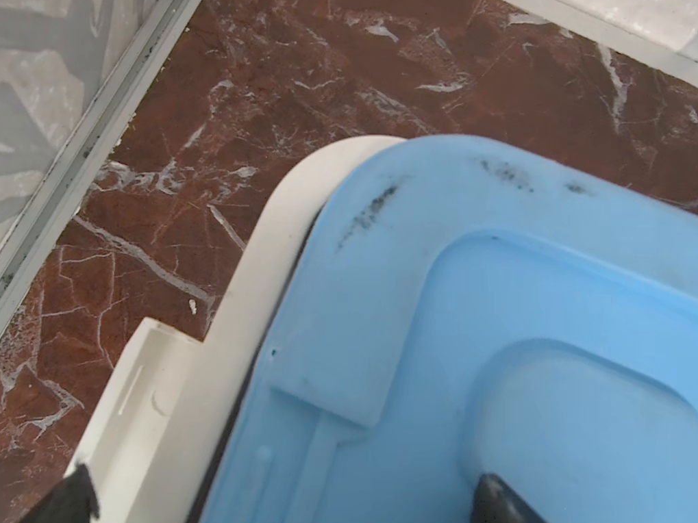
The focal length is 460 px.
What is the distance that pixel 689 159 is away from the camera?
0.35 meters

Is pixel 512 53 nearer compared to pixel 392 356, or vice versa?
pixel 392 356

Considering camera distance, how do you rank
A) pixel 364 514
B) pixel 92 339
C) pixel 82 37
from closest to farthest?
pixel 364 514 → pixel 92 339 → pixel 82 37

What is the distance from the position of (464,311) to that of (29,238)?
1.096ft

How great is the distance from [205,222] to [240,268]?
18.3 centimetres

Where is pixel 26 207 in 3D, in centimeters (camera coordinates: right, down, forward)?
(-24.6, -3.8, 31.7)

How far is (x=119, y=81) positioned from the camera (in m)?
0.35

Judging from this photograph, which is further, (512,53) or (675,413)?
(512,53)

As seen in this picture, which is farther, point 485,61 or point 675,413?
point 485,61

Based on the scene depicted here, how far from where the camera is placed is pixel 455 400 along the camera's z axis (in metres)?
0.11

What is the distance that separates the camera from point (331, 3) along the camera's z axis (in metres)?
0.34

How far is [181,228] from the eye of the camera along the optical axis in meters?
0.29

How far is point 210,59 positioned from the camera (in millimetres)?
312

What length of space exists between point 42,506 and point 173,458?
0.03 meters

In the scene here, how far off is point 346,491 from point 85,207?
26.1 centimetres

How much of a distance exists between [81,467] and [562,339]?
0.388ft

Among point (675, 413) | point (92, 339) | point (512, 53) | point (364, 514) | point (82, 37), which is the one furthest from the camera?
point (512, 53)

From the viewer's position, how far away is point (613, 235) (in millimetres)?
128

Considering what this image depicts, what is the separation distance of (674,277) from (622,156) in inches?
9.98

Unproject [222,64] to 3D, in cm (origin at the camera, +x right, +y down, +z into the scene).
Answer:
(-9.1, -13.1, 31.3)

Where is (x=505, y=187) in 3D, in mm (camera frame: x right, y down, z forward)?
(39, -18, 126)

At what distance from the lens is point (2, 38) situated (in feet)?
0.79

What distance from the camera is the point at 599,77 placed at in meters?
0.36
